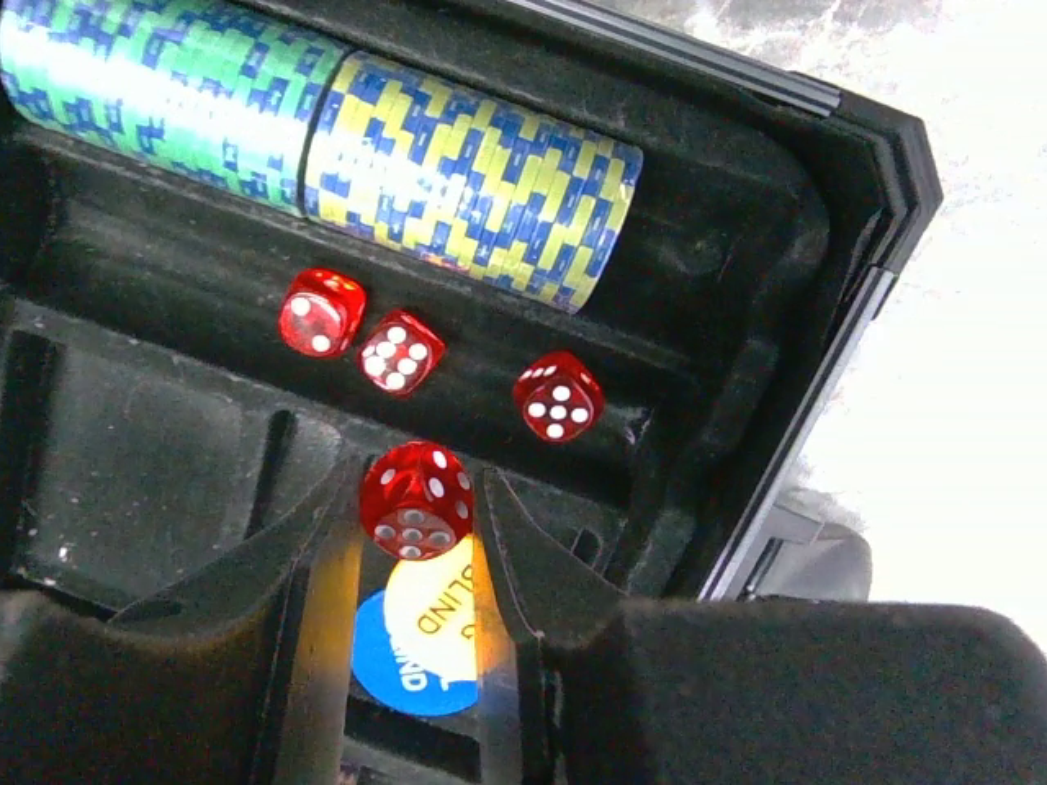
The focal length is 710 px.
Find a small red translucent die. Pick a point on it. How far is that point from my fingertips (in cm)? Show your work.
Where the fingertips would meet: pixel (417, 478), depth ≈ 14.9 cm
Small red translucent die: pixel (323, 306), depth ≈ 17.8 cm
Forward = object depth − fingertip depth = 17.8 − 14.9 = 2.9 cm
Right of the fingertips ≈ -2.5 cm
Down from the fingertips ≈ -3.9 cm
Distance = √(forward² + right² + down²) = √(2.9² + (-2.5)² + (-3.9)²) = 5.5 cm
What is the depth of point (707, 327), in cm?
17.4
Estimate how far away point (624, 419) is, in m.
0.19
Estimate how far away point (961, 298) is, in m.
0.19
